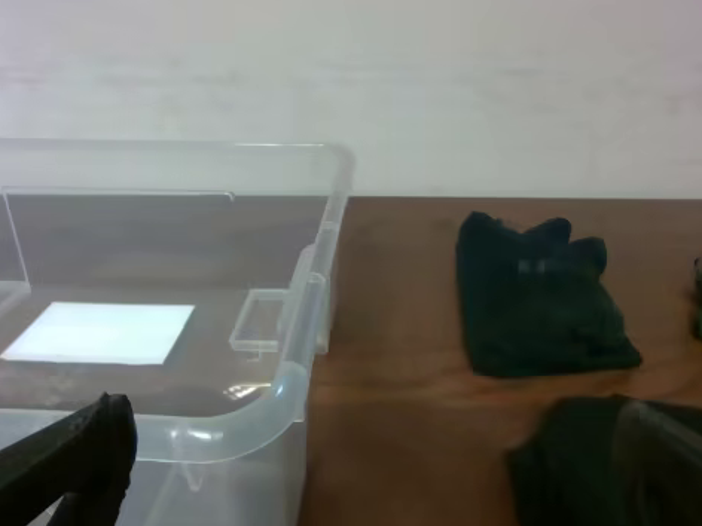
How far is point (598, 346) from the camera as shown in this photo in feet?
1.097

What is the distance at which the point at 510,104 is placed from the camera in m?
0.563

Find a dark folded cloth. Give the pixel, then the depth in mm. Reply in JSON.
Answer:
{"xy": [542, 293], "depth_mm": 366}

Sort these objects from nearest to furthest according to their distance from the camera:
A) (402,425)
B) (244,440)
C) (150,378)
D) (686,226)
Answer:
(244,440) < (402,425) < (150,378) < (686,226)

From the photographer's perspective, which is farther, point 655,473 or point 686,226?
point 686,226

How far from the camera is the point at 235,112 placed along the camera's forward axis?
56.0cm

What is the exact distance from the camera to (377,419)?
12.18 inches

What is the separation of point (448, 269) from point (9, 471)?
16.56 inches

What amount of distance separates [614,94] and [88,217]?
57.2cm

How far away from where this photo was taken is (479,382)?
0.335 meters

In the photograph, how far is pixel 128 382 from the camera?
338mm

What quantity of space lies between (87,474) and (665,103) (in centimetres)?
67.8

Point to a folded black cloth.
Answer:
[601,456]

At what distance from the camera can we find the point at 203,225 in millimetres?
385

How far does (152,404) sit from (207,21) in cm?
39.9

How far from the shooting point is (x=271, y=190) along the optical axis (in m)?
0.366

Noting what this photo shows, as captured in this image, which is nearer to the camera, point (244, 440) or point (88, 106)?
point (244, 440)

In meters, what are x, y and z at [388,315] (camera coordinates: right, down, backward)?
(0.032, 0.044, -0.404)

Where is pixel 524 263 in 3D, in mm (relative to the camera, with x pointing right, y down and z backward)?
(143, 1, -391)
